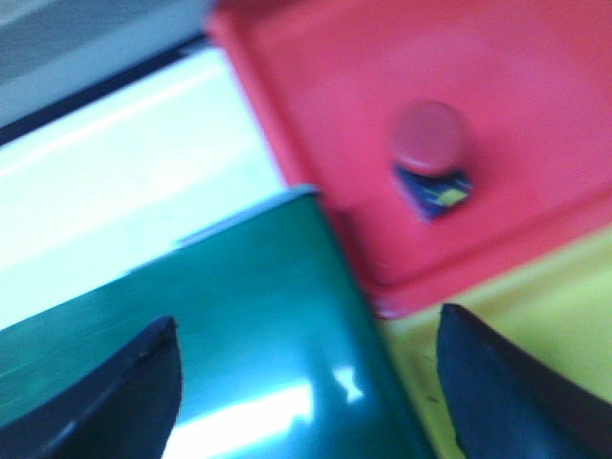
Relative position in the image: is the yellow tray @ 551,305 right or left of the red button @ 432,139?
right
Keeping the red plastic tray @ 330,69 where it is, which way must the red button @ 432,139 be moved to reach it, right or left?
left
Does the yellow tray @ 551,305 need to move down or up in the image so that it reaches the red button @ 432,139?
up
